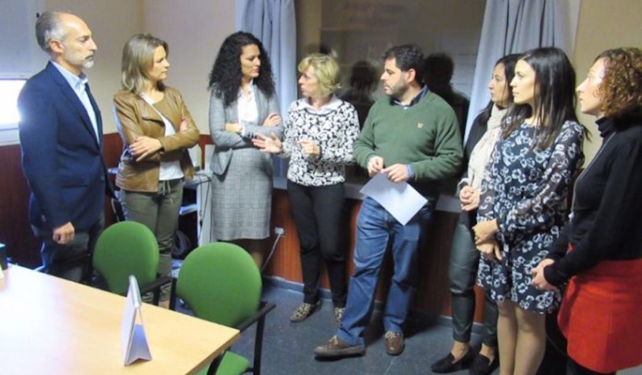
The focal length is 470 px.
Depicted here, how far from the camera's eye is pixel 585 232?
1443mm

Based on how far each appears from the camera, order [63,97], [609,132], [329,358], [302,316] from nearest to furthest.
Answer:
[609,132], [63,97], [329,358], [302,316]

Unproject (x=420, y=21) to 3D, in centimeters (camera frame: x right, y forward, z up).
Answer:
(57, 268, 95)

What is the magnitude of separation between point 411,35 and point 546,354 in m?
1.87

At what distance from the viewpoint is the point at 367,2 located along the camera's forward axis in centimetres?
279

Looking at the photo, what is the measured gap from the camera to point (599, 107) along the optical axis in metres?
1.41

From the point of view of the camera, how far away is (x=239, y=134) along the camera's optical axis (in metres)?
2.55

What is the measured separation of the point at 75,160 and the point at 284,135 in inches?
41.9

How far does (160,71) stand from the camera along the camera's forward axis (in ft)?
7.77

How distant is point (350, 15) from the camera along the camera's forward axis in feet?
9.36

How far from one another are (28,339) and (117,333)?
0.22 m

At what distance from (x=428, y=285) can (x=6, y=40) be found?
282 cm

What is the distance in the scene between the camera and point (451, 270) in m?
2.25

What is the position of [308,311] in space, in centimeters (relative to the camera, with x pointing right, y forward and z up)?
(-8, 281, -74)

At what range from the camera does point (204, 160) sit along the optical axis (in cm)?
324

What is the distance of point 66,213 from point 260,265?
136cm

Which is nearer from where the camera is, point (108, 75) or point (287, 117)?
point (287, 117)

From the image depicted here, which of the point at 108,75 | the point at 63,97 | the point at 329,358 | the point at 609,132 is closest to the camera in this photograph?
the point at 609,132

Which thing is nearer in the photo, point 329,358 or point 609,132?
point 609,132

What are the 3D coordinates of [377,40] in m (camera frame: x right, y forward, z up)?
(0.34, 2.81, 0.89)

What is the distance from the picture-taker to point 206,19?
3.19 m

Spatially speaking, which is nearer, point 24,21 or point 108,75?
point 24,21

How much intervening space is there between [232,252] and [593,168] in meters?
1.22
